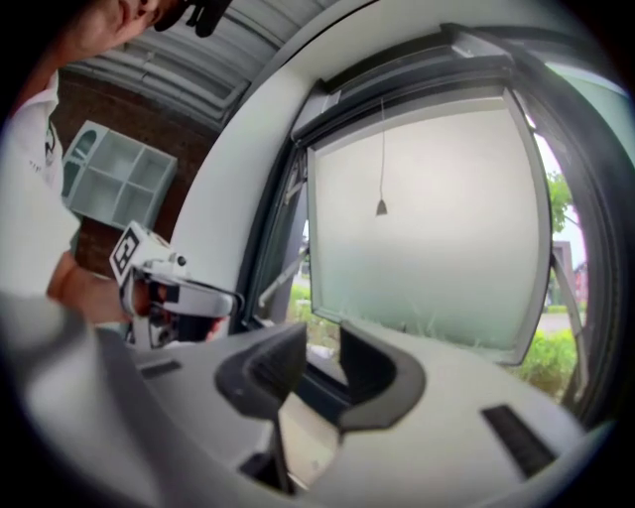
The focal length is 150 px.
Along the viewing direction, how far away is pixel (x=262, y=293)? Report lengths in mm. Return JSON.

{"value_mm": 505}

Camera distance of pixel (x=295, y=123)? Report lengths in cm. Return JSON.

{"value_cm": 62.2}

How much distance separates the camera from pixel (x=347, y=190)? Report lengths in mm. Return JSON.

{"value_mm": 549}

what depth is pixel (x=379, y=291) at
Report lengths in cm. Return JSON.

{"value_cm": 49.2}

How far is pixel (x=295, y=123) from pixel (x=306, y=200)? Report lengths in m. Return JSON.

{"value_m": 0.425}

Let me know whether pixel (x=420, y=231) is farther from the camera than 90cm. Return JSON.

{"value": false}

